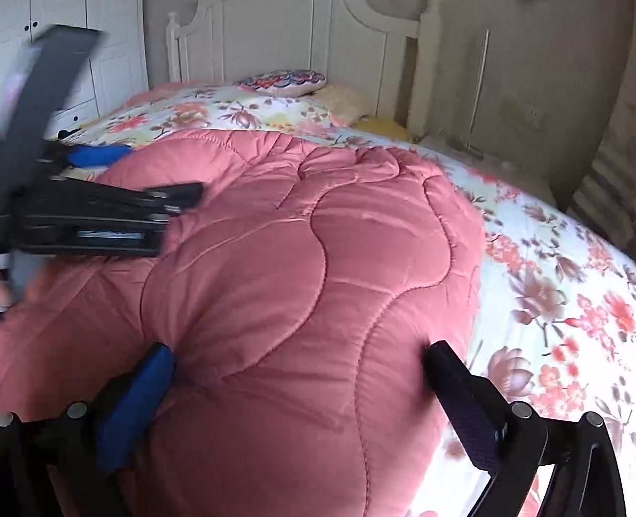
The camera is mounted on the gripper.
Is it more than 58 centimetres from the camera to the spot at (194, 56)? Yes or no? yes
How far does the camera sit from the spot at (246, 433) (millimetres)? 79 millimetres
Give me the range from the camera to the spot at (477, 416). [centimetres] 7.1 centimetres
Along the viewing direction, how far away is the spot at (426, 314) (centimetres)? 12.2 centimetres
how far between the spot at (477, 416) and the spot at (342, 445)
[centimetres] 4.2 centimetres
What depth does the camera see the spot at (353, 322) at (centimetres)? 10.7 centimetres
